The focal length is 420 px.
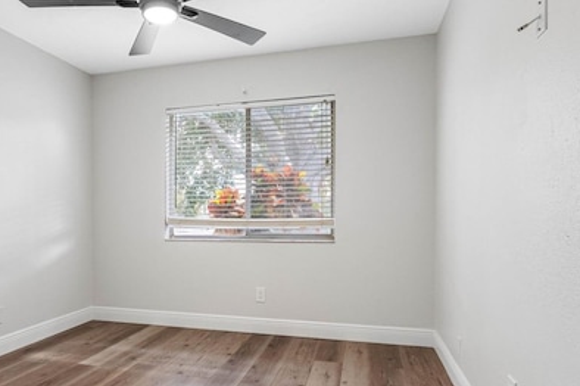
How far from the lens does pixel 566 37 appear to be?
4.29ft

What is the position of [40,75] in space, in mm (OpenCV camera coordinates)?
(-2117, -991, 3354)

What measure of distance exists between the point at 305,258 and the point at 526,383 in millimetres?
2166

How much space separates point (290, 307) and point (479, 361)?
5.61 ft

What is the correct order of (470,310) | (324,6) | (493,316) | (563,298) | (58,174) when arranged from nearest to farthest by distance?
(563,298)
(493,316)
(470,310)
(324,6)
(58,174)

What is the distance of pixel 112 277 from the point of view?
154 inches

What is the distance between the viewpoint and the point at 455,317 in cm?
270

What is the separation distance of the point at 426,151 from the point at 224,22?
1.94m

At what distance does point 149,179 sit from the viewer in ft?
12.8

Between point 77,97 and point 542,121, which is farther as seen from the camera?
point 77,97

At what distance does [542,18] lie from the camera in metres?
1.46

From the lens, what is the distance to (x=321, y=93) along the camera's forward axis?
3.67 meters

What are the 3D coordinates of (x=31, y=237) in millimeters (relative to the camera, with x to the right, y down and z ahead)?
(-2124, 369, 3197)

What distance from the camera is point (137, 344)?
10.6ft

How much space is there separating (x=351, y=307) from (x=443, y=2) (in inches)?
91.0

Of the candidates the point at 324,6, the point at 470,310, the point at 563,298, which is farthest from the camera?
the point at 324,6

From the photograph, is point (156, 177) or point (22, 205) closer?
point (22, 205)

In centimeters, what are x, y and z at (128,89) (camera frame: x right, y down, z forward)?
(-158, -101, 397)

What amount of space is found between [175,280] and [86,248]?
961mm

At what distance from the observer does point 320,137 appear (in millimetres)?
3680

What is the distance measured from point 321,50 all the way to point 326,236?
1567 mm

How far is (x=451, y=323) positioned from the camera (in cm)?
283

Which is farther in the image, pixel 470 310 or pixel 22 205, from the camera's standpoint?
pixel 22 205
